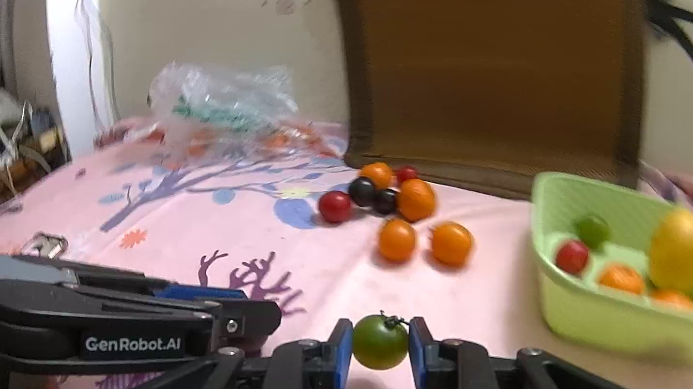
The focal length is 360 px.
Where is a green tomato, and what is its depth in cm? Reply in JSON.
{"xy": [380, 341], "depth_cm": 13.3}
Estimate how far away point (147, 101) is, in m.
0.614
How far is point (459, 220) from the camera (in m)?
0.311
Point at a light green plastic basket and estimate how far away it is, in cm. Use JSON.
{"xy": [629, 324], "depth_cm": 16.2}
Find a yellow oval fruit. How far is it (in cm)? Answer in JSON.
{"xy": [682, 249], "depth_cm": 19.2}
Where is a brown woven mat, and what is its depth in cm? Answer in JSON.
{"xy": [489, 58], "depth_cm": 36.7}
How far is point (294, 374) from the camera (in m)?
0.080
